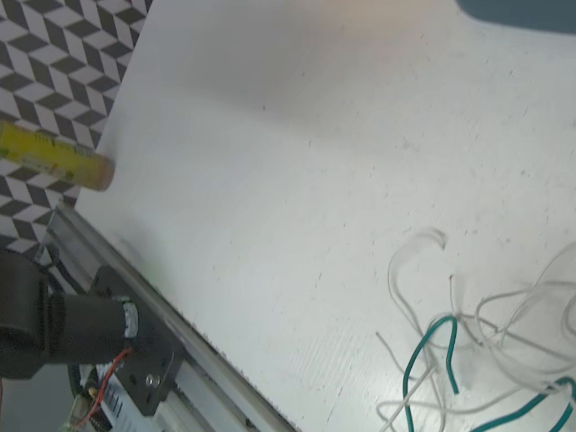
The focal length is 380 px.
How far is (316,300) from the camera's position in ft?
1.010

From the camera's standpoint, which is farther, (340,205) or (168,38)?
(168,38)

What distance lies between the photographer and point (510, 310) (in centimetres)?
18.5

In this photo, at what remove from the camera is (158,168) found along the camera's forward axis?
574mm

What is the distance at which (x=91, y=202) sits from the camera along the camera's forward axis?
689 millimetres

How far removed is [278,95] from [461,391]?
1.099 feet

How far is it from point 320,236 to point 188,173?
23.8 centimetres

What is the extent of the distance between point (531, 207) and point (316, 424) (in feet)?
0.682

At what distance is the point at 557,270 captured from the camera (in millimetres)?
172

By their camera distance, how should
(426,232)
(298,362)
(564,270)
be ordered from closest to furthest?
(564,270)
(426,232)
(298,362)

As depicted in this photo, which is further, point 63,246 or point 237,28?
point 63,246

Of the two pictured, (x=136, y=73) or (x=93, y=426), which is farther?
(x=136, y=73)

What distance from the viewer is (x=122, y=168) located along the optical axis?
651mm

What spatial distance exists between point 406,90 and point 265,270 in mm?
193

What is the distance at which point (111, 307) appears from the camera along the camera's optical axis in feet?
1.368

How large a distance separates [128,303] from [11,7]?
0.425m

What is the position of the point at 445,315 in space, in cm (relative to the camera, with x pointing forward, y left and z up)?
(21.6, -9.8, -5.8)

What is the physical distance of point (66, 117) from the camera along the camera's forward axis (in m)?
0.694

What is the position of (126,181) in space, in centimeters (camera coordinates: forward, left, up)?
(62.9, 20.9, 3.7)

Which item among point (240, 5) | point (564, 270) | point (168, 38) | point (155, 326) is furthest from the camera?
point (168, 38)

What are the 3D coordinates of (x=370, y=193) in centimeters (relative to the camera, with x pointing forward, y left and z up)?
(30.2, -6.7, 1.7)

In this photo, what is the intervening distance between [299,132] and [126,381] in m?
0.285

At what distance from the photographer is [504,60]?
23.9cm
